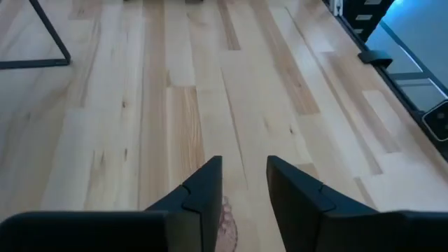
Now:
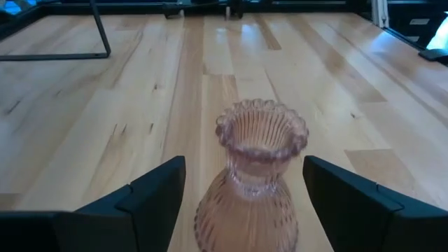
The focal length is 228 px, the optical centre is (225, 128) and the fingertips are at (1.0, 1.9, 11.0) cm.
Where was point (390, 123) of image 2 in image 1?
[318, 137]
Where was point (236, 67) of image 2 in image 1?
[197, 75]
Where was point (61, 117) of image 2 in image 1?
[41, 145]
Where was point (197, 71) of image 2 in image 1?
[160, 82]
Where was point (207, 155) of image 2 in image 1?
[175, 182]
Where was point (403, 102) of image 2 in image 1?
[333, 114]
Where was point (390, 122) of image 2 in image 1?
[318, 137]
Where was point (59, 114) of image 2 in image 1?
[37, 142]
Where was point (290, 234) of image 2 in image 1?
[231, 240]
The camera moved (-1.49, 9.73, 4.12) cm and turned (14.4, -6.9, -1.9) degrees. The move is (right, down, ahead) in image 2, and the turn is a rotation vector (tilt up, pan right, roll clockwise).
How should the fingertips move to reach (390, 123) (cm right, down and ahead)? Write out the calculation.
In image 1: (318, 137)
Lens distortion: small
Without the rotation = (318, 137) rotated by (-14.4, 6.9, 1.9) degrees = (356, 203)
Shift in y = 203 - 123 = 80 px
Pixels from centre = 203 - 128 = 75 px
Depth = (focal length · move down - pixels from centre · move ahead) / shift = (228 · 9.73 - 75 · 4.12) / 80 = (2218.44 - 309) / 80 = 1909.44 / 80 = 23.9 cm
Right of the camera ≈ 17.5 cm
Down from the camera ≈ -0.5 cm
From the fingertips = (right, down, depth) - fingertips = (17.5, -0.5, 23.9) - (1.0, 1.9, 11.0) = (16.5, -2.4, 12.9) cm
Would the fingertips close on that exact spot? no
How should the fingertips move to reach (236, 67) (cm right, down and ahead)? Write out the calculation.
In image 1: (197, 75)
Lens distortion: small
Without the rotation = (197, 75) rotated by (-14.4, 6.9, 1.9) degrees = (226, 133)
Shift in y = 133 - 67 = 66 px
Pixels from centre = 133 - 128 = 5 px
Depth = (focal length · move down - pixels from centre · move ahead) / shift = (228 · 9.73 - 5 · 4.12) / 66 = (2218.44 - 20.6) / 66 = 2197.84 / 66 = 33.3 cm
Right of the camera = (x - centre x) · depth / focal length = (236 - 225) · 33.3 / 228 = 1.6 cm
Down from the camera = (y - centre y) · depth / focal length = (67 - 128) · 33.3 / 228 = -8.9 cm
From the fingertips = (right, down, depth) - fingertips = (1.6, -8.9, 33.3) - (1.0, 1.9, 11.0) = (0.6, -10.8, 22.3) cm
Would the fingertips close on that exact spot? no
